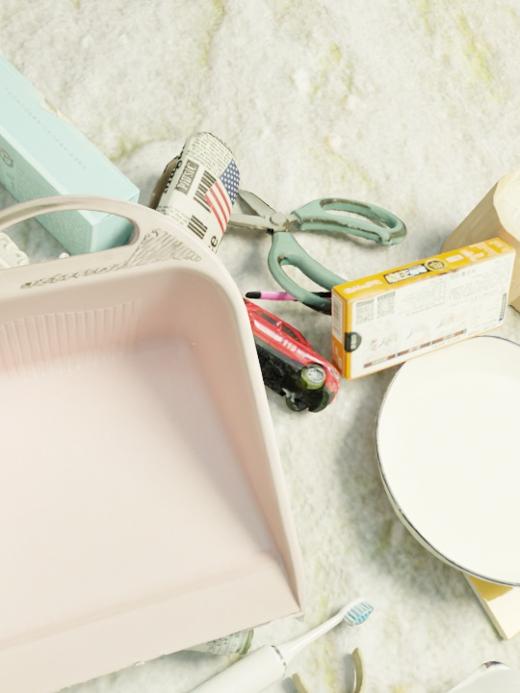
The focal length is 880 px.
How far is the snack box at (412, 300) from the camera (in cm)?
68.8
